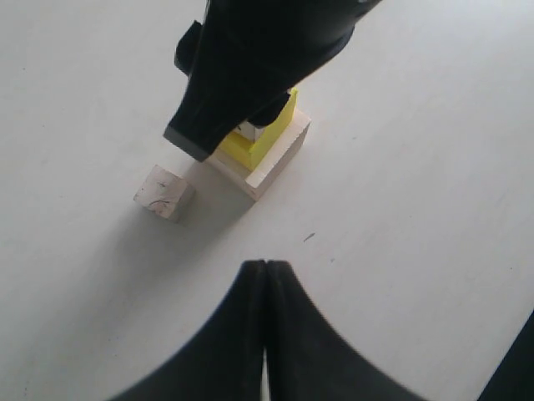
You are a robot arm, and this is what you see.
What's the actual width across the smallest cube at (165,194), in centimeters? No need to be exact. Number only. 5
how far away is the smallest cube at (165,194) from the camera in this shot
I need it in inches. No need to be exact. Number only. 15
